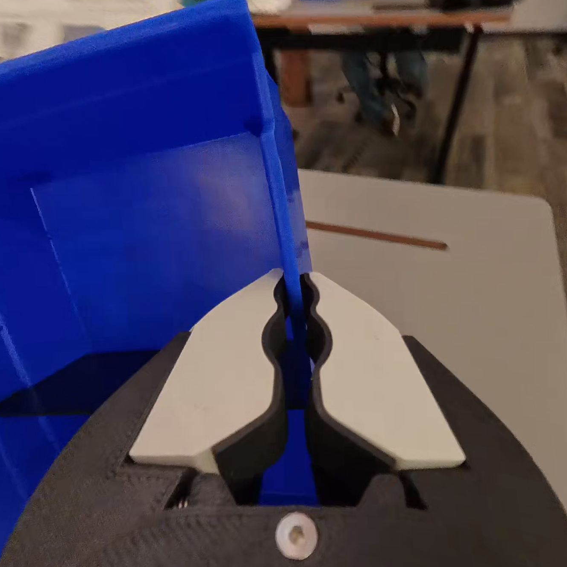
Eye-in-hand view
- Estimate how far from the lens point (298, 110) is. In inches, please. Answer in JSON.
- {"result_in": 110.8}
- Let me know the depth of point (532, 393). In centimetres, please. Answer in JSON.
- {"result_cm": 36.4}
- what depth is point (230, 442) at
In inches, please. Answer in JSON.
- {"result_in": 2.6}
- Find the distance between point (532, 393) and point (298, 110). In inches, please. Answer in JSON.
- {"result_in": 113.4}
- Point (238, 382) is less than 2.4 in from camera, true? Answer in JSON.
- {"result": false}
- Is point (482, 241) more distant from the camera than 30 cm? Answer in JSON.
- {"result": true}
